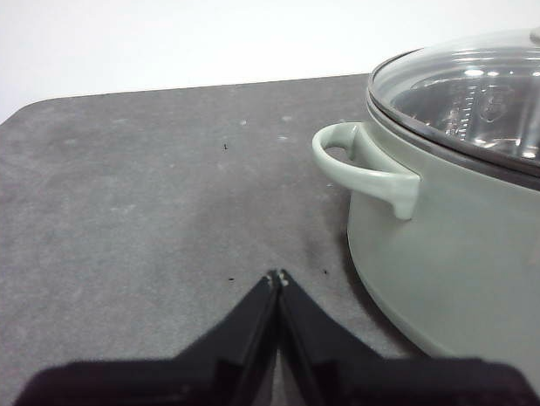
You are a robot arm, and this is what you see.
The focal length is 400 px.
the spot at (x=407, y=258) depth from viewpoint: 21.3 cm
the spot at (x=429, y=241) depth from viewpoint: 19.6 cm
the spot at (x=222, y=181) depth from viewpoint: 43.3 cm
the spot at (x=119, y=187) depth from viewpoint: 43.3 cm
